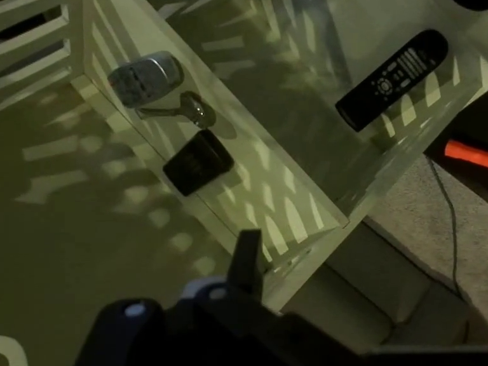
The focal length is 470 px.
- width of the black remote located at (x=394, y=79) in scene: 53mm
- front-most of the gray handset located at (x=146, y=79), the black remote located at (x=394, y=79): The gray handset
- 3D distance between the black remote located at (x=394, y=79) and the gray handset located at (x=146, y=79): 357mm
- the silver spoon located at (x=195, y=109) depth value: 481mm
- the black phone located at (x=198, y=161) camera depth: 528mm
